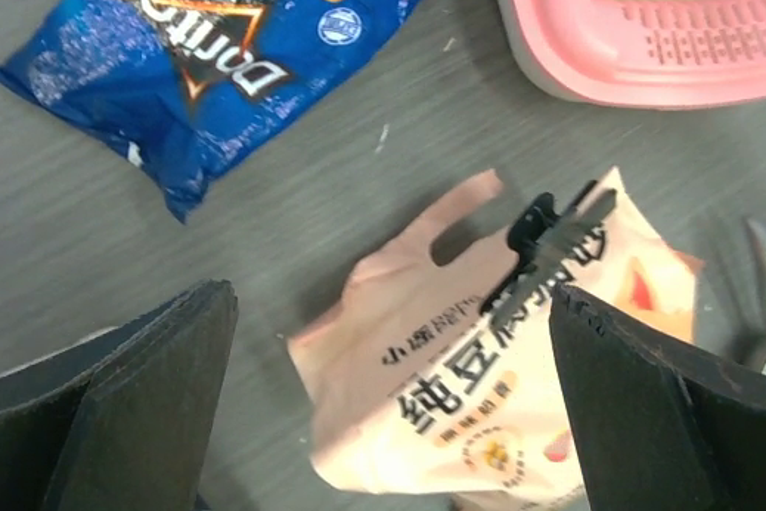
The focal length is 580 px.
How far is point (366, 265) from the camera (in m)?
0.374
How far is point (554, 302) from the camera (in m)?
0.145
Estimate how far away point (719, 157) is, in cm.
47.8
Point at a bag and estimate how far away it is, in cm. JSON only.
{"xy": [433, 402], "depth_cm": 28.8}
